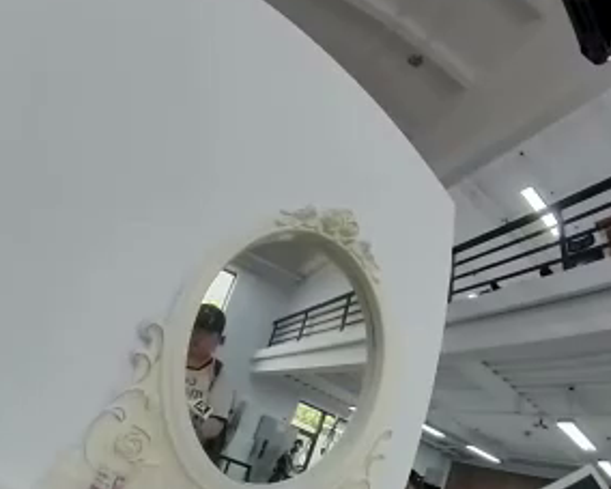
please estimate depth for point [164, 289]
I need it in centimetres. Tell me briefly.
In this image, the depth of point [164, 289] is roughly 58.5 cm.
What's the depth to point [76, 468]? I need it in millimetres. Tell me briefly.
The camera is separated from point [76, 468] by 363 mm.
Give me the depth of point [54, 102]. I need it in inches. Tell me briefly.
Point [54, 102] is at a depth of 25.0 in.
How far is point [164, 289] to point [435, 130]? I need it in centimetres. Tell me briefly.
Measured point to point, point [164, 289] and point [435, 130] are 567.8 cm apart.
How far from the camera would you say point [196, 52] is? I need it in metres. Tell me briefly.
Point [196, 52] sits 0.917 m from the camera.
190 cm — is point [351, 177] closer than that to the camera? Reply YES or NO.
YES.
